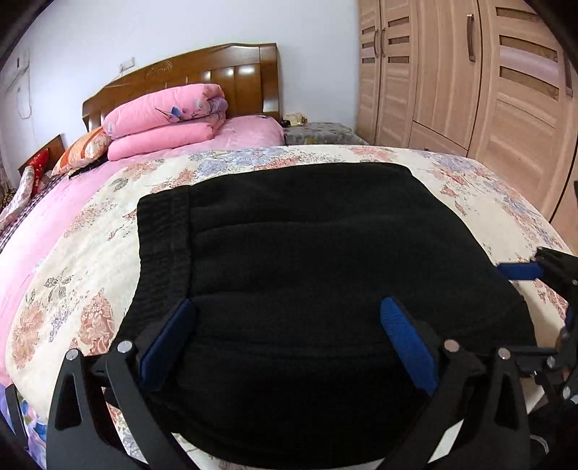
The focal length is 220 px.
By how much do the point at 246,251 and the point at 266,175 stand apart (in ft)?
0.28

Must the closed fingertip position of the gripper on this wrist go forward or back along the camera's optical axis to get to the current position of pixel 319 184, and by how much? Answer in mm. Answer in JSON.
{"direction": "forward", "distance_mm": 56}

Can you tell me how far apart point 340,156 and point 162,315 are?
41.9cm

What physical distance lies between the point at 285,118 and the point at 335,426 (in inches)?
67.79

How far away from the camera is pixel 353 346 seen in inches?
3.73

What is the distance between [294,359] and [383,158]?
44.9 cm

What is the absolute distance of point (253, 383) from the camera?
8.1 centimetres

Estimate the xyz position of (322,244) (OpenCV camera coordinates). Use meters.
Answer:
(0.021, 0.003, 0.136)

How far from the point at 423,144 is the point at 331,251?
0.99m

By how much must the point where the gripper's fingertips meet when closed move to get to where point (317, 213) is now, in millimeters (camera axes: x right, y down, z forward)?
(21, -53, 30)

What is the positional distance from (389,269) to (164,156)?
1036mm

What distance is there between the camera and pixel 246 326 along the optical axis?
10.0cm

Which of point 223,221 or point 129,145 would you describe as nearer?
point 223,221

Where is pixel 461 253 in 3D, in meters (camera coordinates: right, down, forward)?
(0.134, 0.011, 0.134)

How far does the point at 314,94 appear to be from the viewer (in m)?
1.43

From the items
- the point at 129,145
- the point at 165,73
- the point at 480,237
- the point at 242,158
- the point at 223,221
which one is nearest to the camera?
the point at 223,221

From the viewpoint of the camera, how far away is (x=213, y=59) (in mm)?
1113

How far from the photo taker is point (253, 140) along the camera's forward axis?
0.91m

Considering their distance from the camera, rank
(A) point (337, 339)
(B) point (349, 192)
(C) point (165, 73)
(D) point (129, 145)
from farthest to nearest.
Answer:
(C) point (165, 73), (D) point (129, 145), (B) point (349, 192), (A) point (337, 339)

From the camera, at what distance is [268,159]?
414 millimetres

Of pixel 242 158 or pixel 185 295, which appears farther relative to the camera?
pixel 242 158

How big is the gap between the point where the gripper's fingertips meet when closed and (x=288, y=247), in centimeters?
3.0

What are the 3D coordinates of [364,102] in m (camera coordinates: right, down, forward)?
(0.548, -0.980, 1.324)

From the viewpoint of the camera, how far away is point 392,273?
0.12 meters

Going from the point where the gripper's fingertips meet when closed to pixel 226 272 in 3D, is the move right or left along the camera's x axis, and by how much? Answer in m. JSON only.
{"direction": "left", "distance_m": 0.034}

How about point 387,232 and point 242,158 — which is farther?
point 242,158

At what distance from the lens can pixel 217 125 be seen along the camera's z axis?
1.06 meters
